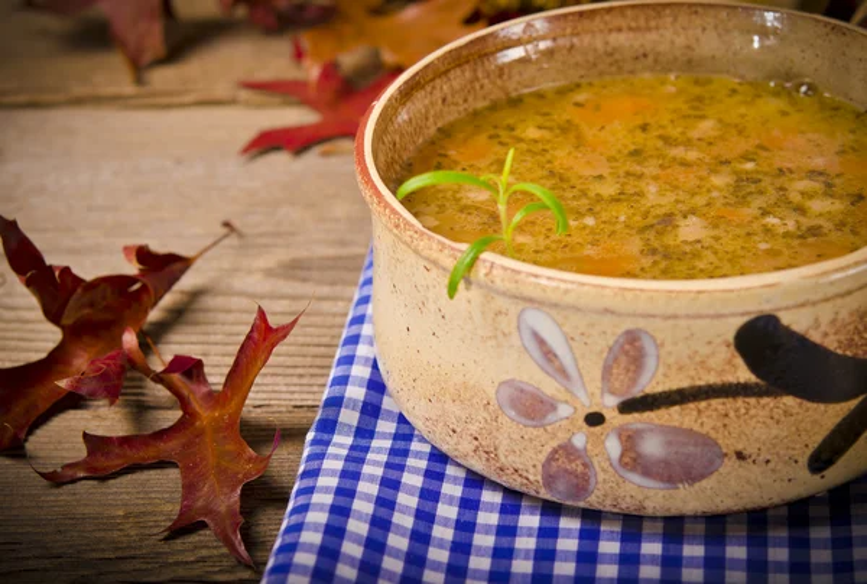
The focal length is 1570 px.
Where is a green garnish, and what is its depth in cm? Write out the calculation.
Pixel: (502, 208)
Edges: (398, 198), (565, 211)
Apparent span = √((565 - 398)² + (211 - 198)²) = 168 px
True span ≈ 3.8 cm
Depth = focal length × true span / apparent span = 1570 × 3.8 / 168 = 35.5 cm
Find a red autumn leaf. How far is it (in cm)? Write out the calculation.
Pixel: (195, 435)
Edges: (166, 528), (265, 314)
Apparent span = √((265 - 166)² + (528 - 314)²) = 236 px
True span ≈ 6.1 cm
Depth = focal length × true span / apparent span = 1570 × 6.1 / 236 = 40.6 cm
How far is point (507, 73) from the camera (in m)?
0.46
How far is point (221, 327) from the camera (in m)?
0.48
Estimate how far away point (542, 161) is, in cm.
42.7
